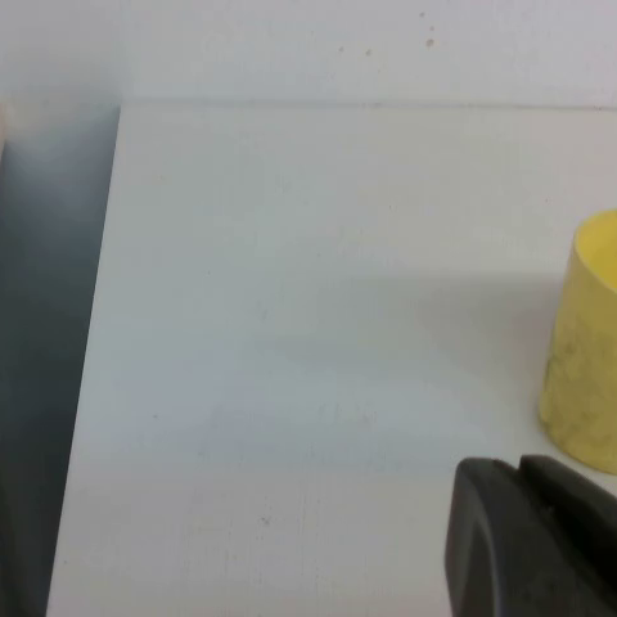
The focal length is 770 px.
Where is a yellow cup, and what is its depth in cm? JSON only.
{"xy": [582, 395], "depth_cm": 29.9}
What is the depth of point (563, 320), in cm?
30.3
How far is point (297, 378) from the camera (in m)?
0.355
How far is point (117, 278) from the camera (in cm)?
40.8
